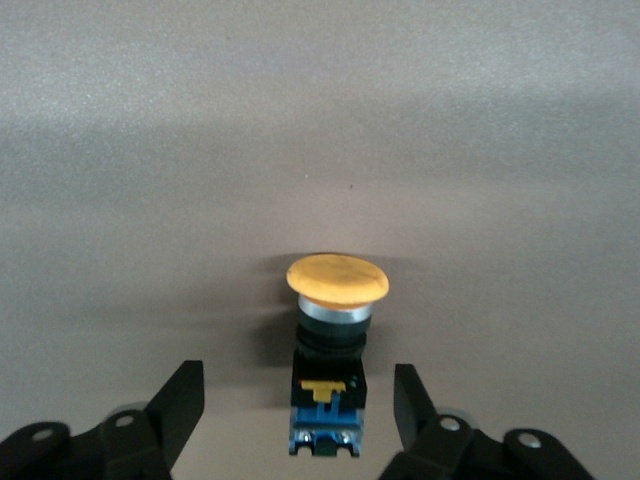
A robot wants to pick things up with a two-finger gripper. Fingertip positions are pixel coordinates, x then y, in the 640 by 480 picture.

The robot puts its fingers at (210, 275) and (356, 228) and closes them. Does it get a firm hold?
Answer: No

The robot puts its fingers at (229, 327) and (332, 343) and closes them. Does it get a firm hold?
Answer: No

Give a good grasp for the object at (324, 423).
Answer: [[267, 339], [387, 340]]

